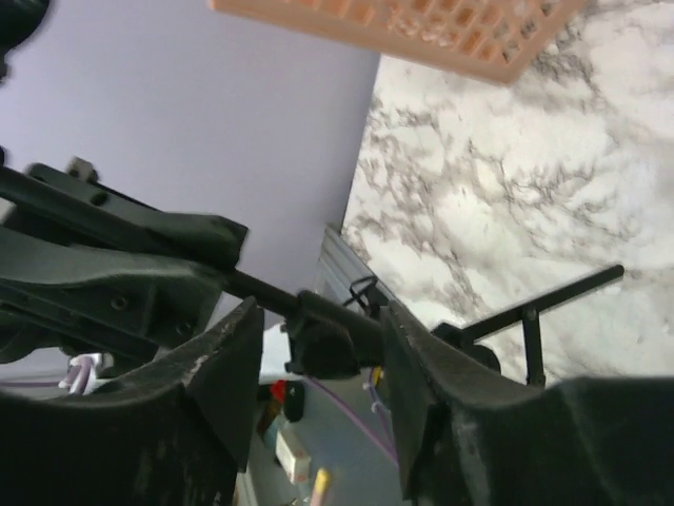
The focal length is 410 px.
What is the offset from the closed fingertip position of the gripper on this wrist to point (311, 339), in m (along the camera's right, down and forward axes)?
(-0.005, 0.011, 0.002)

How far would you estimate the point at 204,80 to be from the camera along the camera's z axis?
0.588 m

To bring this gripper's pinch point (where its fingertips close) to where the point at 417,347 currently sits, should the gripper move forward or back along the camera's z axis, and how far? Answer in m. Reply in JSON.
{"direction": "back", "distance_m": 0.053}

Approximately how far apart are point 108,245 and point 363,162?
52.9cm

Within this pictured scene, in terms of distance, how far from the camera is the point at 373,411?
0.598m

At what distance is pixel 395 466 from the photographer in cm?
54.3

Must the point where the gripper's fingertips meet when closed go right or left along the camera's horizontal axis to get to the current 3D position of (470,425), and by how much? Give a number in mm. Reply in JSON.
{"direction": "right", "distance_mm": 21}

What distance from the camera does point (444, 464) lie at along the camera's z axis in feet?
0.207

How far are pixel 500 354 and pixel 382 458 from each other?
27.9 cm

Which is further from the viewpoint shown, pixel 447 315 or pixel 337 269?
pixel 337 269

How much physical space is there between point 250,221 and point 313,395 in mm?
362

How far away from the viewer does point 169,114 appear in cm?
59.1

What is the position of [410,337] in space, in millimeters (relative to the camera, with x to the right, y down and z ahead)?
(17, 20, 103)

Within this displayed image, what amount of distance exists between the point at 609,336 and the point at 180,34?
1.979 ft

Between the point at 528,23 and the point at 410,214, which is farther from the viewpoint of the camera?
the point at 410,214

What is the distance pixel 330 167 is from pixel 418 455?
2.179 ft

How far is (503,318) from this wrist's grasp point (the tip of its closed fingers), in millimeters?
103

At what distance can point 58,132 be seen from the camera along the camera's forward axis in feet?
1.800

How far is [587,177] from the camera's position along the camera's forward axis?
318 mm

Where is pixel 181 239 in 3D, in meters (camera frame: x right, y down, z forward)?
(-0.056, -0.006, 0.145)

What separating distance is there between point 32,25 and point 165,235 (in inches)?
3.16

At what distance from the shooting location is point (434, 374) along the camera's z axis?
80 mm

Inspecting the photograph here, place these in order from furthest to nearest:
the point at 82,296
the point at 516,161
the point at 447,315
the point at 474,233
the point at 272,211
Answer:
1. the point at 272,211
2. the point at 447,315
3. the point at 474,233
4. the point at 516,161
5. the point at 82,296

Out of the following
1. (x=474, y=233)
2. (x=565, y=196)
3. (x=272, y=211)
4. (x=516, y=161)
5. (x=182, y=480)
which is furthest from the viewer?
(x=272, y=211)

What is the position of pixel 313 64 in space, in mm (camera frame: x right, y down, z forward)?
(-41, -293, 631)

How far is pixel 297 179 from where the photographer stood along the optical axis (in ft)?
2.319
